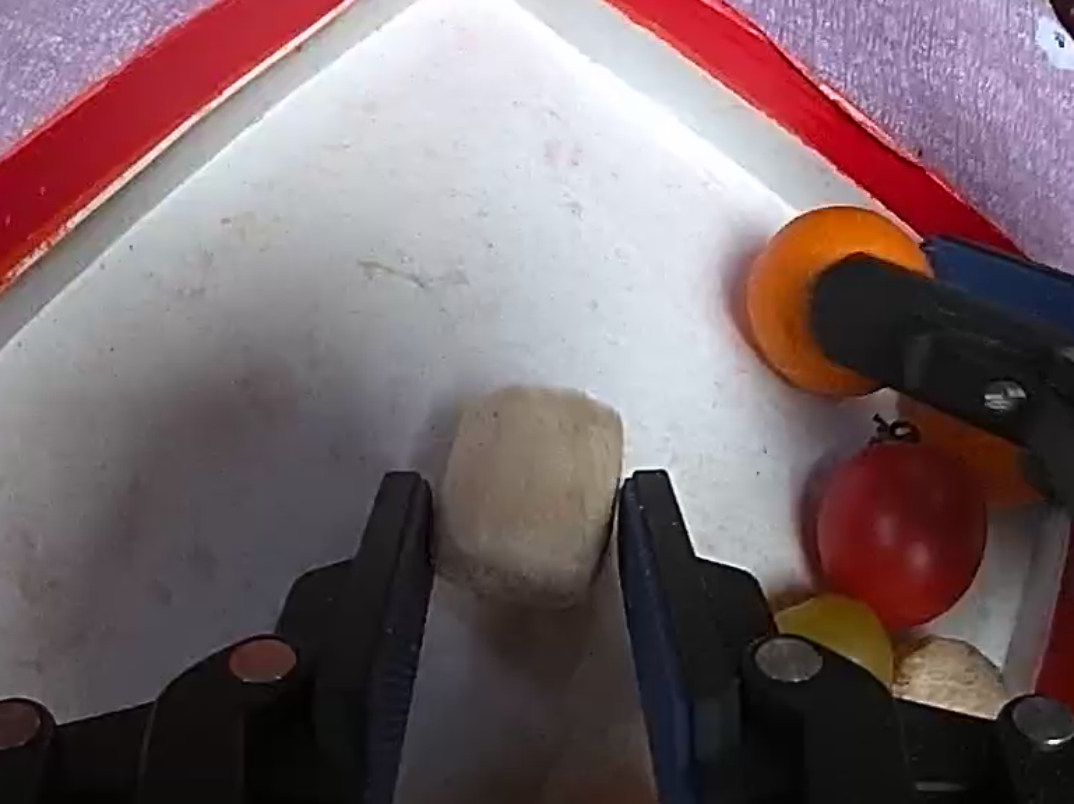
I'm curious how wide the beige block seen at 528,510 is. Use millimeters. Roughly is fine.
about 24mm
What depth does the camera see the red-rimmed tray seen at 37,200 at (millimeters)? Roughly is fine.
about 111mm
